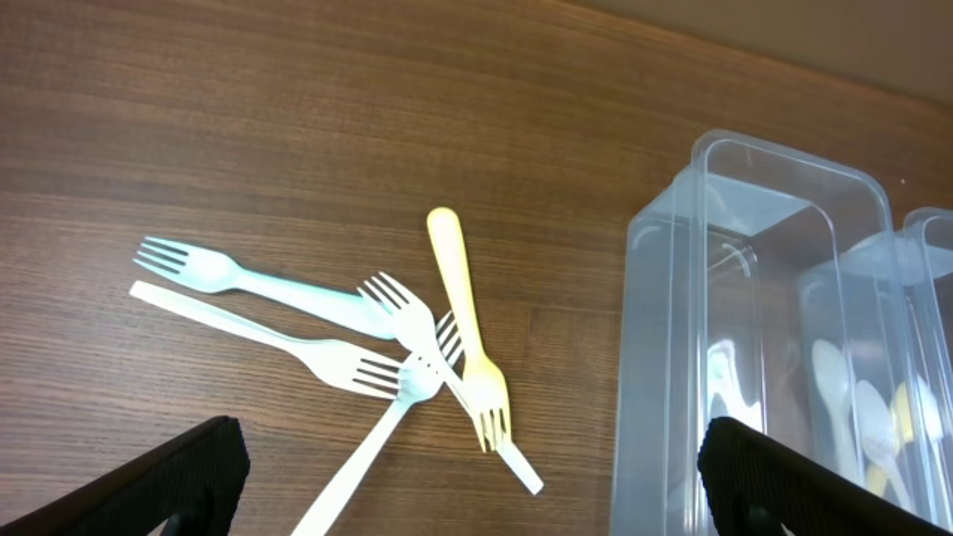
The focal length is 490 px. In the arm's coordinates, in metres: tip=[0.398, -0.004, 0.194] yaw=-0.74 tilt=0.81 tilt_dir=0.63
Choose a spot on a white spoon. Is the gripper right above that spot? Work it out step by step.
White spoon: pixel (831, 372)
Going straight down, the gripper lands at: (403, 435)
Offset right in the picture ≈ 0.298 m
Offset up in the picture ≈ 0.043 m
Picture right, in the arm's axes = (cos(yaw), sin(yaw)) = (cos(-0.74), sin(-0.74)) = (0.738, -0.674)
Picture up, in the arm's axes = (-sin(yaw), cos(yaw)) = (0.674, 0.738)
Move = offset right · picture right + offset up · picture up = 0.298 · (0.738, -0.674) + 0.043 · (0.674, 0.738) = (0.249, -0.169) m
New position = tip + move = (0.398, -0.004) + (0.249, -0.169) = (0.647, -0.173) m
Distance to move = √(0.249² + (-0.169)²) = 0.301 m
Lined up (within 0.02 m)? 0.301 ≥ 0.02, so no
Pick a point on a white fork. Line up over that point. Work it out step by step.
White fork: pixel (352, 369)
Going straight down, the gripper lands at: (403, 435)
Offset right in the picture ≈ -0.033 m
Offset up in the picture ≈ 0.038 m
Picture right, in the arm's axes = (cos(yaw), sin(yaw)) = (cos(-0.74), sin(-0.74)) = (0.738, -0.674)
Picture up, in the arm's axes = (-sin(yaw), cos(yaw)) = (0.674, 0.738)
Move = offset right · picture right + offset up · picture up = -0.033 · (0.738, -0.674) + 0.038 · (0.674, 0.738) = (0.001, 0.050) m
New position = tip + move = (0.398, -0.004) + (0.001, 0.050) = (0.399, 0.046) m
Distance to move = √(0.001² + 0.050²) = 0.050 m
Lined up to begin with (within 0.02 m)? 0.050 ≥ 0.02, so no
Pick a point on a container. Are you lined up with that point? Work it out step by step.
Container: pixel (766, 317)
Going straight down, the gripper lands at: (403, 435)
Offset right in the picture ≈ 0.269 m
Offset up in the picture ≈ 0.086 m
Picture right, in the arm's axes = (cos(yaw), sin(yaw)) = (cos(-0.74), sin(-0.74)) = (0.738, -0.674)
Picture up, in the arm's axes = (-sin(yaw), cos(yaw)) = (0.674, 0.738)
Move = offset right · picture right + offset up · picture up = 0.269 · (0.738, -0.674) + 0.086 · (0.674, 0.738) = (0.256, -0.118) m
New position = tip + move = (0.398, -0.004) + (0.256, -0.118) = (0.654, -0.122) m
Distance to move = √(0.256² + (-0.118)²) = 0.282 m
Lined up (within 0.02 m)? 0.282 ≥ 0.02, so no
